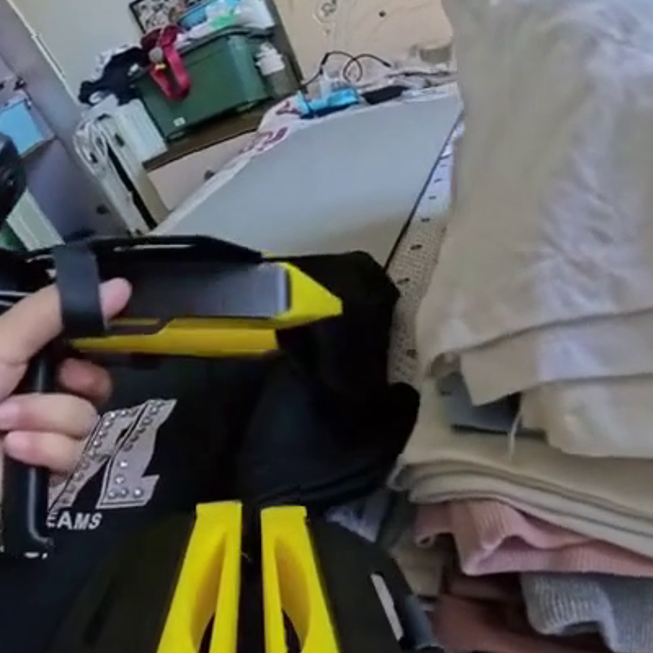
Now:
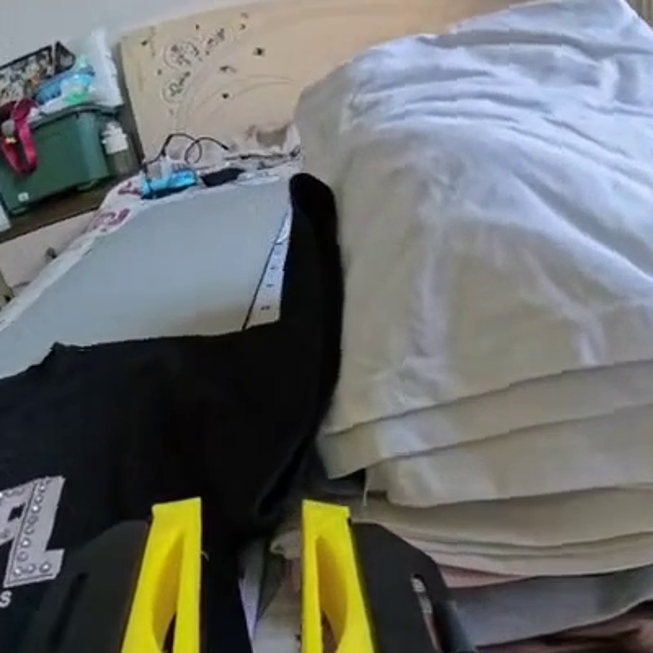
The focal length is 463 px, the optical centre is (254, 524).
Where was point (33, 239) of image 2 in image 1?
[191, 161]
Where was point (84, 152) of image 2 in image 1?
[238, 74]
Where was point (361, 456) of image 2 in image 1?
[516, 376]
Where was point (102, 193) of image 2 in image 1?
[260, 114]
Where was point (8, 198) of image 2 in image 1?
[164, 123]
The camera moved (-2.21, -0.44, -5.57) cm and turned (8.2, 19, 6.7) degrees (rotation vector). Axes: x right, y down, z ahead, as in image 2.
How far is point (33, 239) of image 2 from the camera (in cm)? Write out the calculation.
In image 1: (191, 161)
Lens distortion: too large to triangulate
Depth ≈ 179.8 cm
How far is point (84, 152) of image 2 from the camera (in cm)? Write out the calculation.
In image 1: (238, 74)
Lens distortion: too large to triangulate
Depth ≈ 172.4 cm
